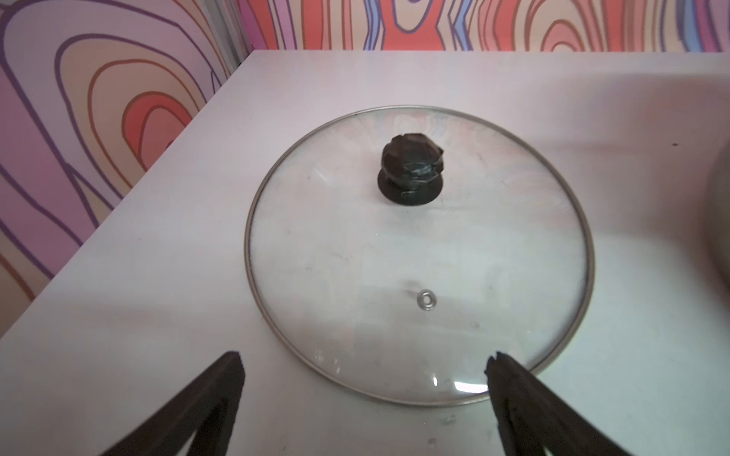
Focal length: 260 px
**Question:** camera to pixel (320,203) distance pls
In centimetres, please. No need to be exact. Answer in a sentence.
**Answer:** In this image, the depth of pixel (320,203) is roughly 20 cm.

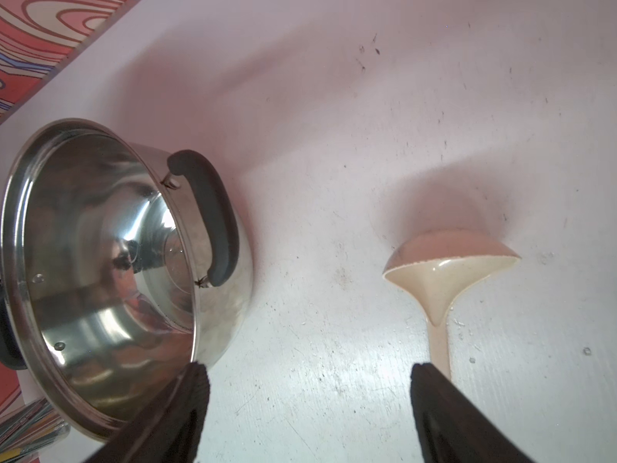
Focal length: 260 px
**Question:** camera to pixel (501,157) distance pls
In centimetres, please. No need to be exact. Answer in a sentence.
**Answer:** In this image, the depth of pixel (501,157) is roughly 20 cm.

